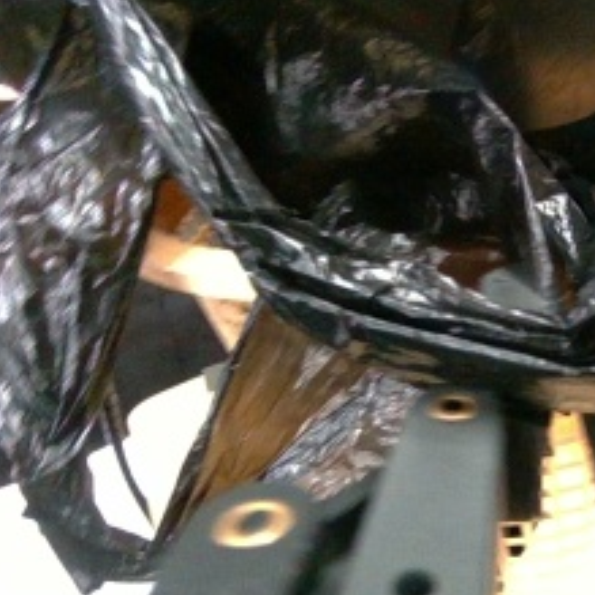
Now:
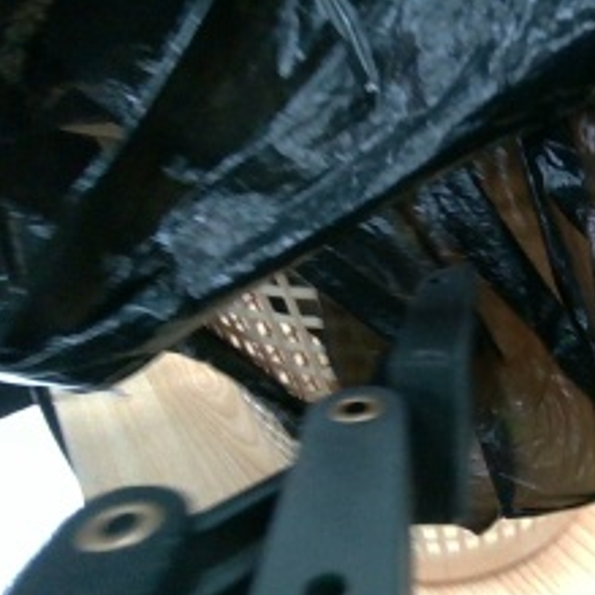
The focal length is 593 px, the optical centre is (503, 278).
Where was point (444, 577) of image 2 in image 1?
out of view
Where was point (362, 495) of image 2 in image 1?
on the gripper
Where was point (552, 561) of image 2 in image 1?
out of view
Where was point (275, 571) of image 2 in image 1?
on the gripper
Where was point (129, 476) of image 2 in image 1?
hidden
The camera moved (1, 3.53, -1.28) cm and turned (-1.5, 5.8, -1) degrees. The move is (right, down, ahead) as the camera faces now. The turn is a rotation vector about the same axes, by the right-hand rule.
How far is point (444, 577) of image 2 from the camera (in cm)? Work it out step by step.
In image 1: out of view, so can't triangulate
Estimated depth ≈ 29.4 cm
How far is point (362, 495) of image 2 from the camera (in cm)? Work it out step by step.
In image 1: it moves with the camera, so can't triangulate
Estimated depth ≈ 5.8 cm
